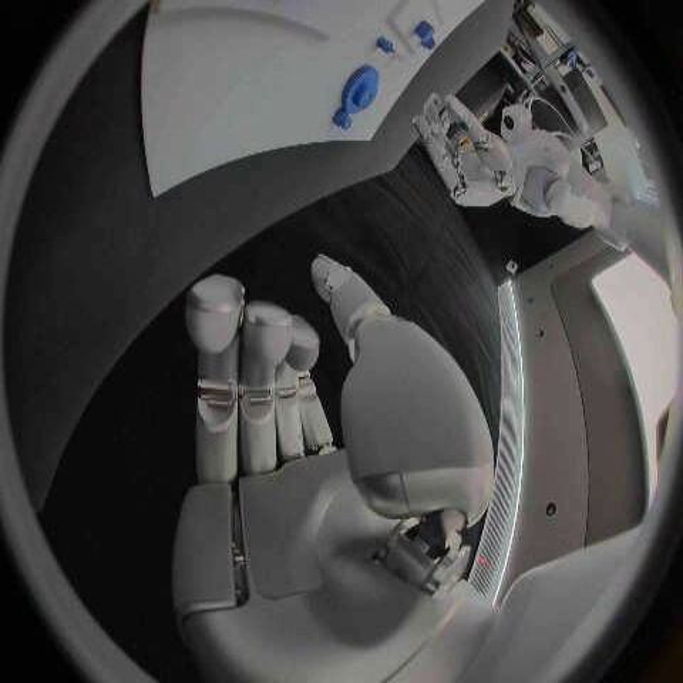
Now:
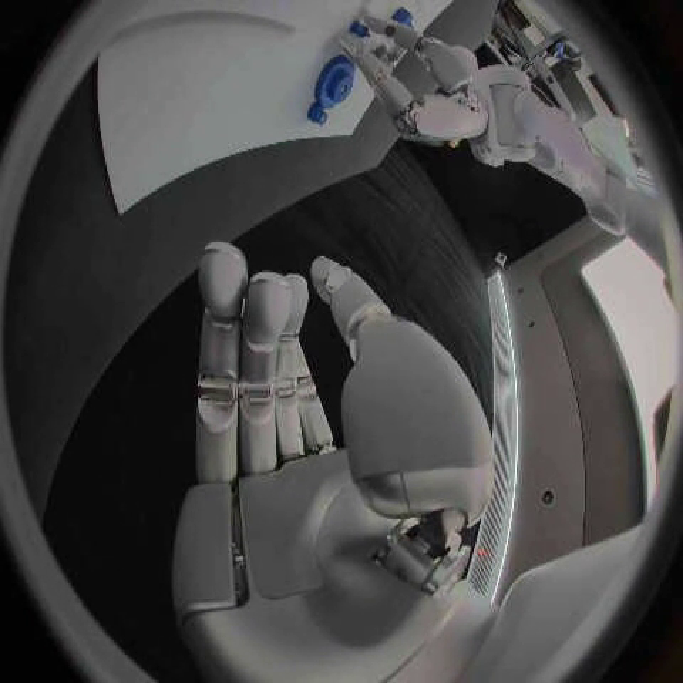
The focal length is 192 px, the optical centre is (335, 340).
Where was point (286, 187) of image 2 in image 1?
[308, 186]
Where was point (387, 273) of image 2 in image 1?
[399, 275]
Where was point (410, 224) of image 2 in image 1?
[422, 227]
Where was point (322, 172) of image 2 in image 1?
[341, 174]
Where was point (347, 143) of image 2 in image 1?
[367, 147]
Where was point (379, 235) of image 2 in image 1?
[391, 237]
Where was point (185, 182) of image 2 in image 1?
[218, 175]
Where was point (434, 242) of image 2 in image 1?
[445, 246]
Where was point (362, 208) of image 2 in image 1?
[375, 209]
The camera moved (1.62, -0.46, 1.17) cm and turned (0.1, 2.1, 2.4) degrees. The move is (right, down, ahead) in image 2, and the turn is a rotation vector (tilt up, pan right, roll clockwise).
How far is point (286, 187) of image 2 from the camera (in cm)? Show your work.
Match in image 1: (308, 186)
Lens distortion: too large to triangulate
Estimated depth ≈ 28.5 cm
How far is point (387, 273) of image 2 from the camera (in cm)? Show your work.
Match in image 1: (399, 275)
Lens distortion: too large to triangulate
Estimated depth ≈ 110.5 cm
